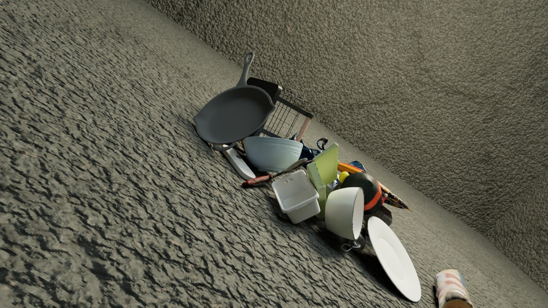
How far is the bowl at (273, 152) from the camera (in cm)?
97.6
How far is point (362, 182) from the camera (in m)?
0.903
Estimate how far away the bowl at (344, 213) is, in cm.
86.1
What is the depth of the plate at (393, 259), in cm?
91.3
